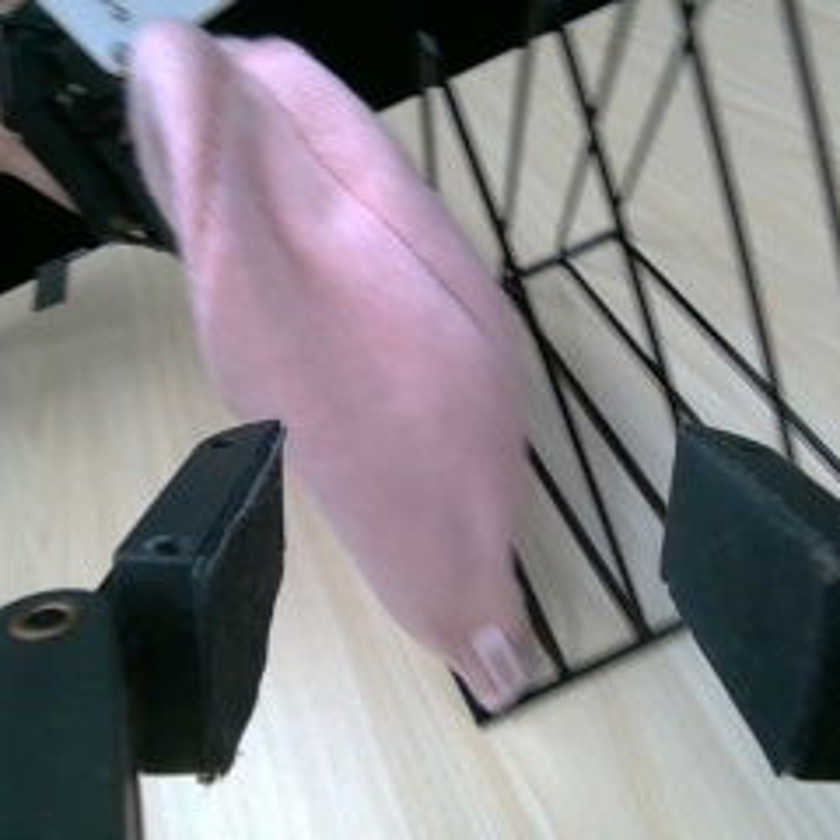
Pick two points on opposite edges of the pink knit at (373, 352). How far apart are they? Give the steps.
True size ≈ 14.6 cm
Edges: (136, 47), (510, 529)
Size in pixels = √((510 - 136)² + (529 - 47)²) = 610 px
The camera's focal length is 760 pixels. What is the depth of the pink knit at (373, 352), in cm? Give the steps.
Distance = focal length · true size / size in pixels = 760 · 14.6 / 610 = 18.2 cm
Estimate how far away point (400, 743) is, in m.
0.26
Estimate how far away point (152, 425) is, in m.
0.39
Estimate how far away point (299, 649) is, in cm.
29.4
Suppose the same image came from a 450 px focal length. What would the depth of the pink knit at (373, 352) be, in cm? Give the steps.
Distance = focal length · true size / size in pixels = 450 · 14.6 / 610 = 10.8 cm
